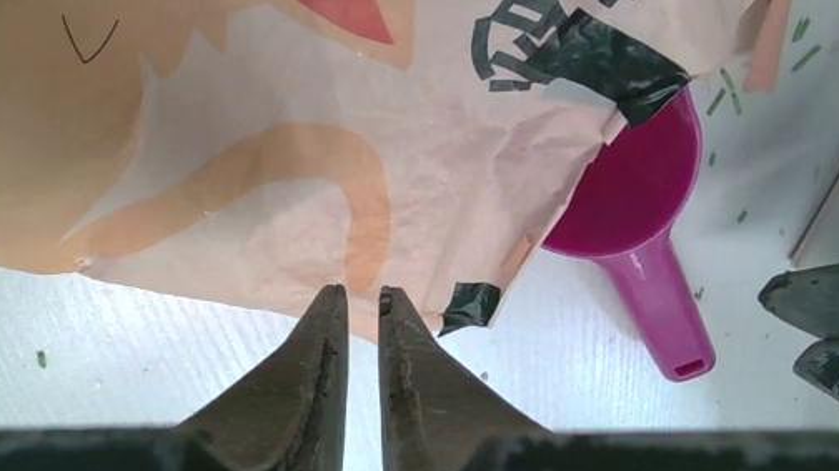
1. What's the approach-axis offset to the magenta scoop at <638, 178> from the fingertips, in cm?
5.8 centimetres
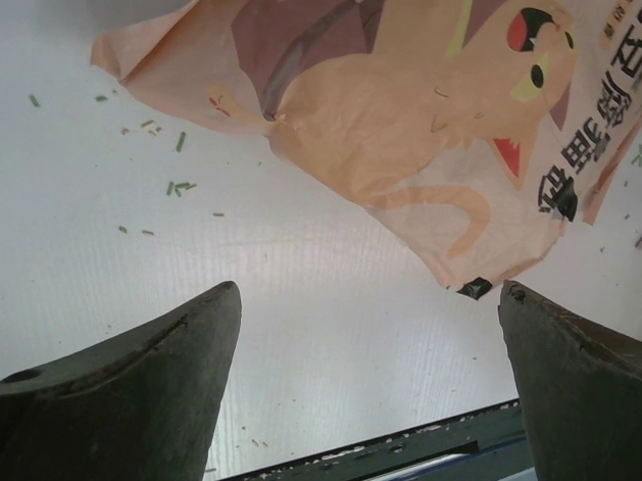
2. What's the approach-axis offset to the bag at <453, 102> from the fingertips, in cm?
10.2 centimetres
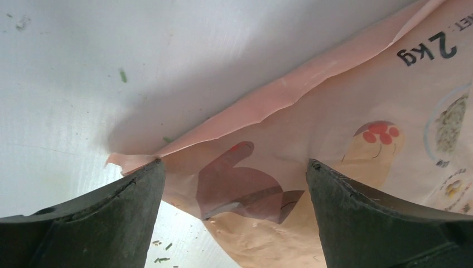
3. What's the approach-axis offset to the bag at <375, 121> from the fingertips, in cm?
2.7 centimetres
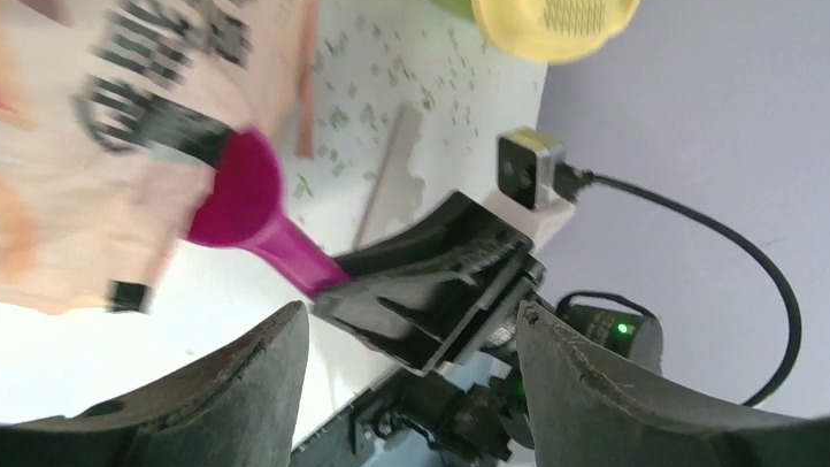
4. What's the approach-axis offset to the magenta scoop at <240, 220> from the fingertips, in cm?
6.8 centimetres
